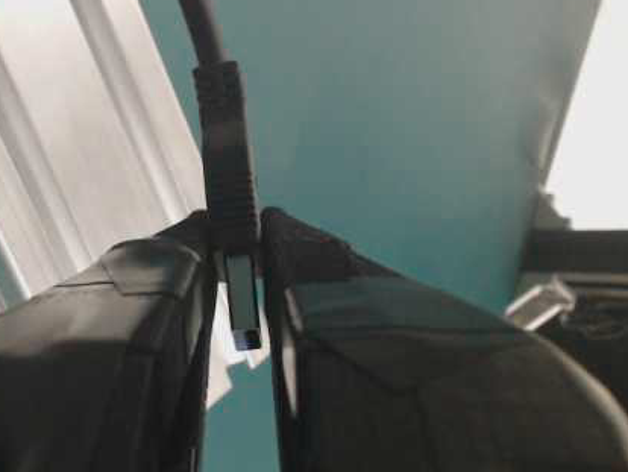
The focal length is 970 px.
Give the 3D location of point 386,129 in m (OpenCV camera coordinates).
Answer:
(0.025, -0.037, 0.337)

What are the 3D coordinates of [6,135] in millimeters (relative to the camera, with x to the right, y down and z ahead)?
(-65, -21, 201)

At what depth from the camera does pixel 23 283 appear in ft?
0.671

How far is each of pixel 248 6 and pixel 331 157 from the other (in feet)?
0.190

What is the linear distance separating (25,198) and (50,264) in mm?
16

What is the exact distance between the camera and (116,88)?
22.3 cm

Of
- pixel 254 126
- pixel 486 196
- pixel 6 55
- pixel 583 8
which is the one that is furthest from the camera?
pixel 583 8

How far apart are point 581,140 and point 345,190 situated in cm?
16.4

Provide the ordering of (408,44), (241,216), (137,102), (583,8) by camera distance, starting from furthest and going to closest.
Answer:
1. (583,8)
2. (408,44)
3. (137,102)
4. (241,216)

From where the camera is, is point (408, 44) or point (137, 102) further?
point (408, 44)

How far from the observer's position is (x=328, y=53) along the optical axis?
314mm

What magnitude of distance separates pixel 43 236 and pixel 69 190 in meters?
0.012

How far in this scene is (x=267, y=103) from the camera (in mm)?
294

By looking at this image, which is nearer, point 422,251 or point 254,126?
point 254,126

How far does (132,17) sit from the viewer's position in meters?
0.225

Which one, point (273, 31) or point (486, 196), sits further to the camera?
point (486, 196)

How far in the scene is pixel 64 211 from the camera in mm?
212

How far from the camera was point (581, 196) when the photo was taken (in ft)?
1.446

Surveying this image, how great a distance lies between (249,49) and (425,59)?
8.8 cm

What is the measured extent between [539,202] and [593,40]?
9.1 cm

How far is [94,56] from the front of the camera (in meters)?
0.219

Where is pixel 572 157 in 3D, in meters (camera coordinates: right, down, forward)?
(0.114, -0.035, 0.434)

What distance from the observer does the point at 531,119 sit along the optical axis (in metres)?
0.407
